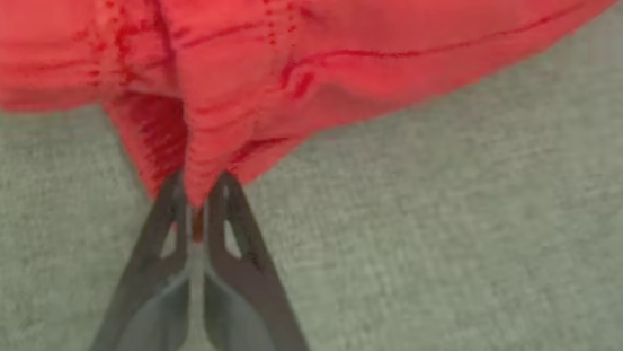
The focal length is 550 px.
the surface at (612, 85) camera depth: 150 mm
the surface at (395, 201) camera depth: 123 mm
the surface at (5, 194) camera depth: 99 mm
